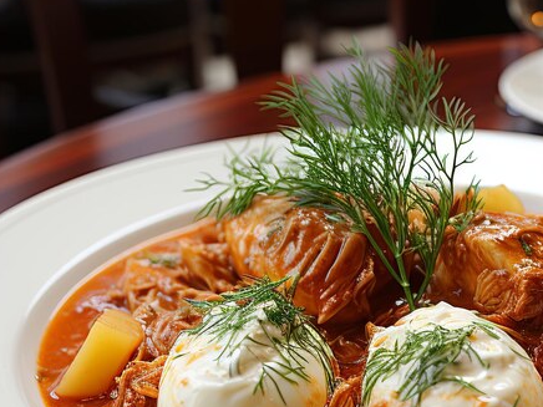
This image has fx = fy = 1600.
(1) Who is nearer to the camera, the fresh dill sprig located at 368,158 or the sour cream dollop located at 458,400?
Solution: the sour cream dollop
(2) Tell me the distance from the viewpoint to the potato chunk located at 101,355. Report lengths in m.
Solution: 0.434 metres
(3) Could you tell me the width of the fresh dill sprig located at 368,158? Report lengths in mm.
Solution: 76 millimetres
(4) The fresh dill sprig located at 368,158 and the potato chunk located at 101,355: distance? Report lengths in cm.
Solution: 9.5 centimetres
